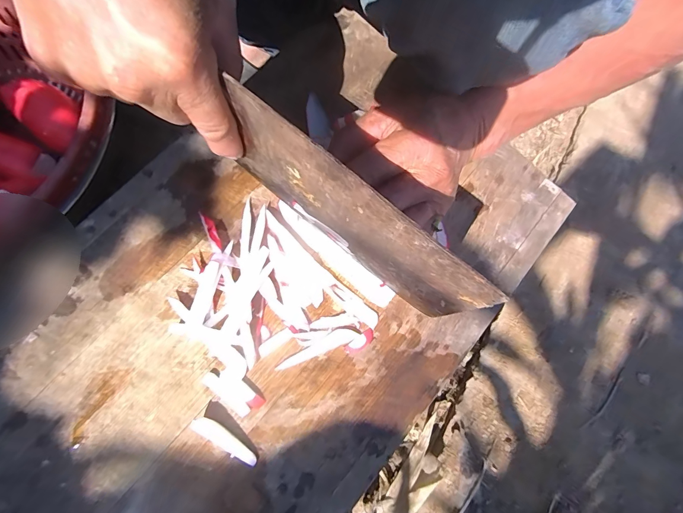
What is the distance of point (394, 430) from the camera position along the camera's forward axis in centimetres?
26.5

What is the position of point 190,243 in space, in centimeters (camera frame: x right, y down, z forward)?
(-11.9, -1.0, 27.4)

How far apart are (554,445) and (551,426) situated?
2.1cm

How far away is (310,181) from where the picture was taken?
189 millimetres

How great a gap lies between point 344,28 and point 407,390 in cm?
32.7

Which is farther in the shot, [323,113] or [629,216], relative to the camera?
[629,216]

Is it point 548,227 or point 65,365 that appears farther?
point 548,227

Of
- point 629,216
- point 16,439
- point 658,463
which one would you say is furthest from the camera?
point 629,216

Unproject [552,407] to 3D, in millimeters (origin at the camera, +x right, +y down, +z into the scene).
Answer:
(262, 187, 432)

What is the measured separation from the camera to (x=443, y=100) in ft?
0.808

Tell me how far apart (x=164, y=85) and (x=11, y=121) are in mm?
483

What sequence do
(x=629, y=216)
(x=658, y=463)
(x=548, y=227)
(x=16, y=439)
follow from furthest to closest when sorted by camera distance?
(x=629, y=216), (x=658, y=463), (x=548, y=227), (x=16, y=439)

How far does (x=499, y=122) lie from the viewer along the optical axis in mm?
266

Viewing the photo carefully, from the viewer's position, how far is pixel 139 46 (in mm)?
133

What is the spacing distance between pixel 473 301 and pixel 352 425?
0.497ft

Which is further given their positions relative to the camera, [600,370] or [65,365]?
[600,370]

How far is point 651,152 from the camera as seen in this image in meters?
0.518

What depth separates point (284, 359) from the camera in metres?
0.266

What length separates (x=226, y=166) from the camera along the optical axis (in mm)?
289

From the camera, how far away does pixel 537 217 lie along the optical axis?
0.313 meters

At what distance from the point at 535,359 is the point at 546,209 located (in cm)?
22.9

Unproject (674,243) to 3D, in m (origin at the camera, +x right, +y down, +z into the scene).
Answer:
(0.461, -0.018, 0.482)

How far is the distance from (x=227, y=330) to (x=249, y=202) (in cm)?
10.3
